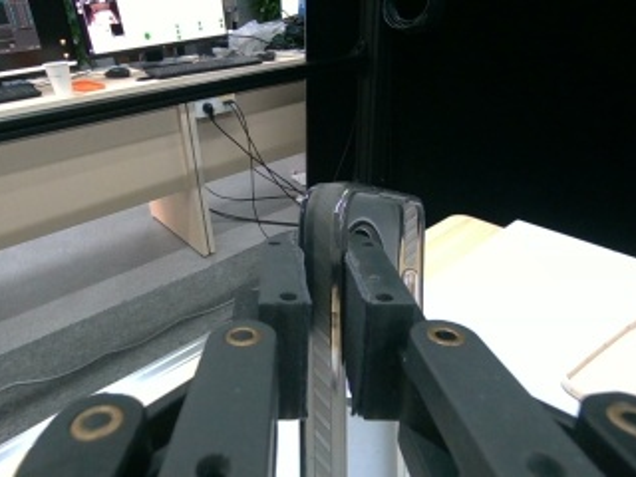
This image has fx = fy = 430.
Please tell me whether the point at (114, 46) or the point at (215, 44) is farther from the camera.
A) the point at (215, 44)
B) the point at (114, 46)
A
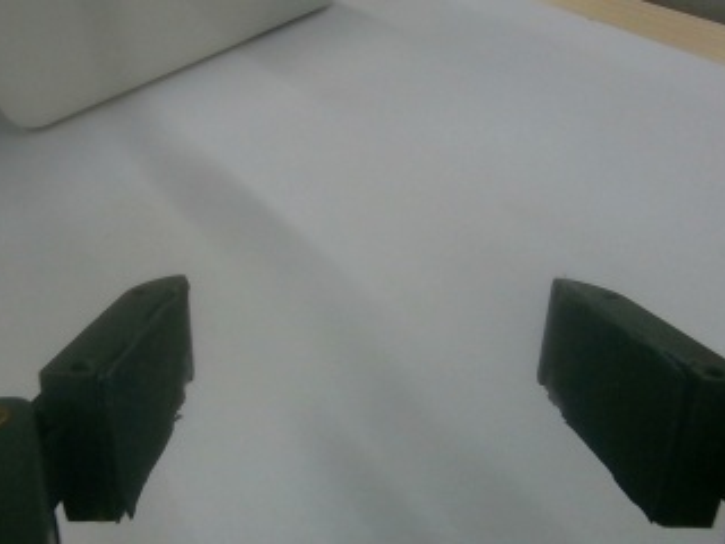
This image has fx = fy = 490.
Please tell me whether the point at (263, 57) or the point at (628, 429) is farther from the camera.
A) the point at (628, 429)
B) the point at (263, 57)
B
